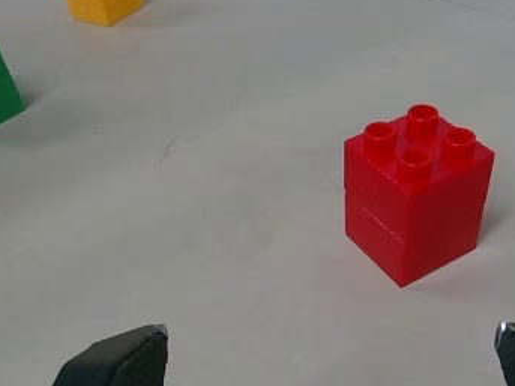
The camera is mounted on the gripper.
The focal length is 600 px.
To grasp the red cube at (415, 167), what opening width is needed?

about 5.0 cm

